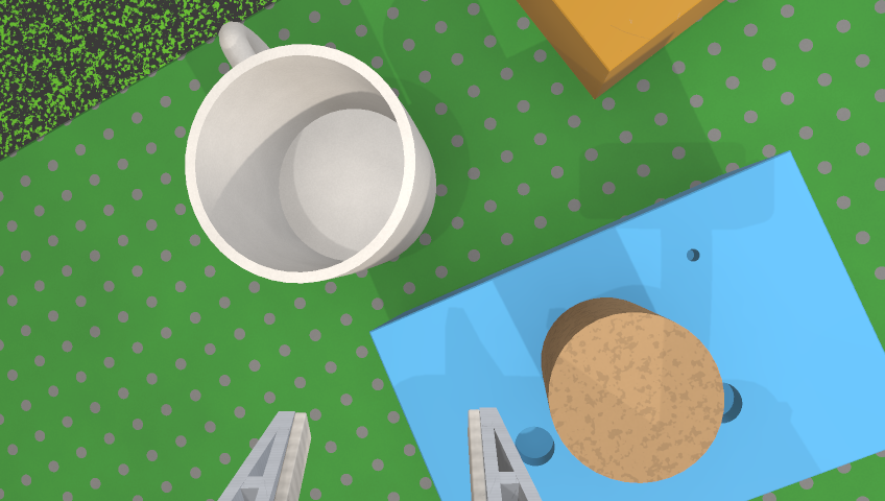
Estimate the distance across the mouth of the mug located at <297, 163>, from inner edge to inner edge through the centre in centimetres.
7.4
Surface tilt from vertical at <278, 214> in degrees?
4
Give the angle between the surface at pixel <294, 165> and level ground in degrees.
0
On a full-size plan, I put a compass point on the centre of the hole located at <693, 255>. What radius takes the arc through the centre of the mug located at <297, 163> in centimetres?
13.5
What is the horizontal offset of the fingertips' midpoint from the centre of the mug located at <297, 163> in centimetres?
7.9
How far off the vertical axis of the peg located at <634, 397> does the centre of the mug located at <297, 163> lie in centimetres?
12.4
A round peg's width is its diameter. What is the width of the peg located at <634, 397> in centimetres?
4.3
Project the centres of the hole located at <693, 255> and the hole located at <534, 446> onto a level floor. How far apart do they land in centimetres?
8.2
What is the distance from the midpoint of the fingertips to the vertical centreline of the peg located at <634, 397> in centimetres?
5.3
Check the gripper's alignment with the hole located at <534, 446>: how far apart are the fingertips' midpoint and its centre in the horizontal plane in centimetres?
4.6
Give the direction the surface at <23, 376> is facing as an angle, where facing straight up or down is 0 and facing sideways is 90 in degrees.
0
